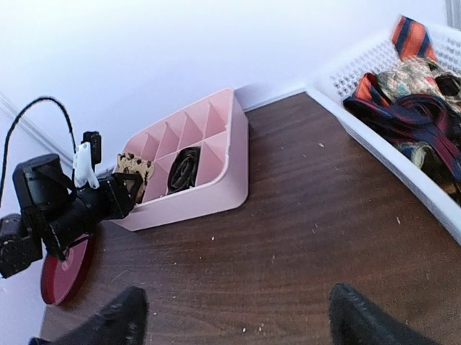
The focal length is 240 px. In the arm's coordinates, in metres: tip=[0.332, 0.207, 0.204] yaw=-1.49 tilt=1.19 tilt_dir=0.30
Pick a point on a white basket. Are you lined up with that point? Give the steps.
White basket: pixel (333, 83)
Spot straight below the gripper: (325, 323)
Error right in the picture ≈ 0.101 m
Error up in the picture ≈ 0.278 m
Picture right, in the arm's axes = (cos(yaw), sin(yaw)) = (cos(-1.49), sin(-1.49)) = (0.081, -0.997)
Picture up, in the arm's axes = (-sin(yaw), cos(yaw)) = (0.997, 0.081)
Move = error right * picture right + error up * picture up = 0.101 * (0.081, -0.997) + 0.278 * (0.997, 0.081) = (0.285, -0.078) m
Goal = tip + move = (0.332, 0.207) + (0.285, -0.078) = (0.617, 0.129) m
Distance to move = sqrt(0.285^2 + (-0.078)^2) = 0.295 m
Lined up (within 0.02 m)? 0.295 >= 0.02, so no
